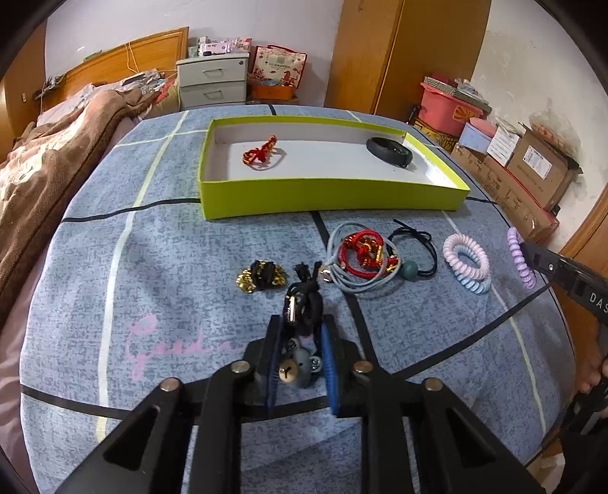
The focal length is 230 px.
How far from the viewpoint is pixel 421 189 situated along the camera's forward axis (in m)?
0.189

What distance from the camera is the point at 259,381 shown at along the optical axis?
0.072m

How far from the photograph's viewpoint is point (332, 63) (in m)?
1.244

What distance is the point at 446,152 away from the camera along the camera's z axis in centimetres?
36.7

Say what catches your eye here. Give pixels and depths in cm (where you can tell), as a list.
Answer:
- blue cloth [171,266]: 13.8 cm
- black bear charm tie [302,315]
- green tray [331,195]: 17.5 cm
- red bracelet [262,154]
- pink-blue coil [466,262]

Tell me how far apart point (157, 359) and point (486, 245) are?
12.39 inches

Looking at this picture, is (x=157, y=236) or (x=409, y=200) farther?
(x=409, y=200)

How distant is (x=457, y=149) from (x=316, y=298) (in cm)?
84.0

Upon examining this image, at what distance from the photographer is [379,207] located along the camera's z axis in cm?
19.7

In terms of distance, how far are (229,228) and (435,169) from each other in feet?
0.876

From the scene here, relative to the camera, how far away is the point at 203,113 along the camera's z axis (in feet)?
1.055

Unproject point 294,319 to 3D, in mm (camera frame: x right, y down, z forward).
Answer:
(-3, 29, 116)

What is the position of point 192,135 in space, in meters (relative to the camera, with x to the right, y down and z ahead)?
(-0.147, -0.172, 0.260)

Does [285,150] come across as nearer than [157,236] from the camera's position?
No

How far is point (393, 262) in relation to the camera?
0.497 feet

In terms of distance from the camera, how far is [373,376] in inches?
2.85

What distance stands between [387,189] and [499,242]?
0.181 m
